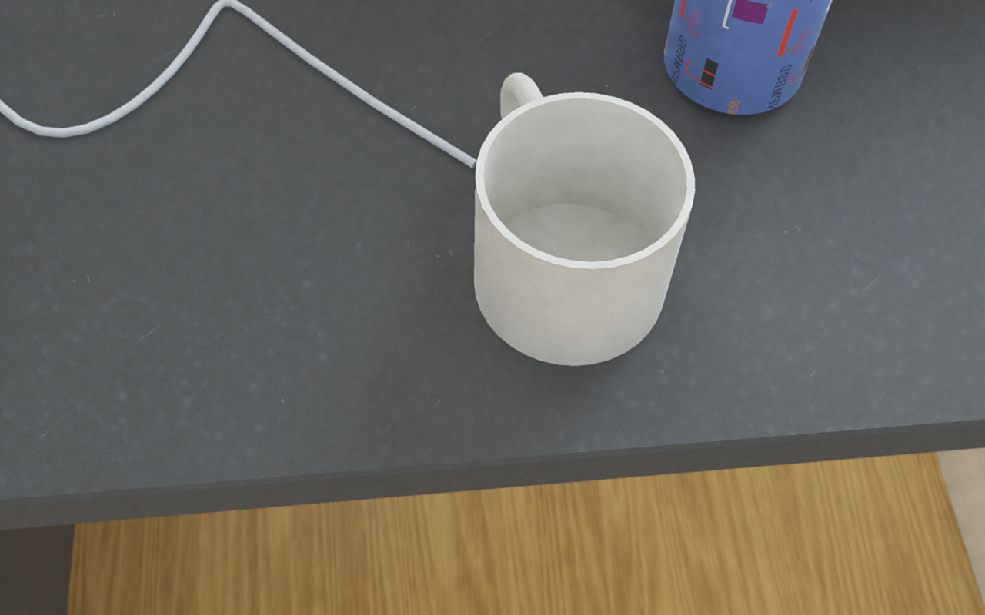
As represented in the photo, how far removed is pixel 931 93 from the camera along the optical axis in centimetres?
57.9

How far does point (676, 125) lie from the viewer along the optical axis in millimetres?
565

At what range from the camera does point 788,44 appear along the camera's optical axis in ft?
1.714

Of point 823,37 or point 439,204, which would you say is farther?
point 823,37

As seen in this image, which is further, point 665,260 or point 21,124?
point 21,124

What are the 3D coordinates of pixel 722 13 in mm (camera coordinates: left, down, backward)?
(-103, -132, -512)

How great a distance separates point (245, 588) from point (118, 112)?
0.887 m

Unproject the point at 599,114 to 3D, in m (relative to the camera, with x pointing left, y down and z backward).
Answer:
(-0.045, -0.081, -0.478)

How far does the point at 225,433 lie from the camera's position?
47.6cm

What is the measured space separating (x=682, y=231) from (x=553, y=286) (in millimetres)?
56

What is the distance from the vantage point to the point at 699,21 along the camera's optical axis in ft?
1.728

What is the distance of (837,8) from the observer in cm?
60.8

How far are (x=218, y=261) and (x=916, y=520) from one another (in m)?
1.116

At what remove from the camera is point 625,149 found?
0.490m

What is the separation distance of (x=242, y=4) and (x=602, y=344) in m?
0.271

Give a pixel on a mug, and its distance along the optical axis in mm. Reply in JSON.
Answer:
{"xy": [576, 210], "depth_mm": 533}

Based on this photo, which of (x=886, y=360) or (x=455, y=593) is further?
(x=455, y=593)

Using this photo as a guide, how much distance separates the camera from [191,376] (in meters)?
0.489
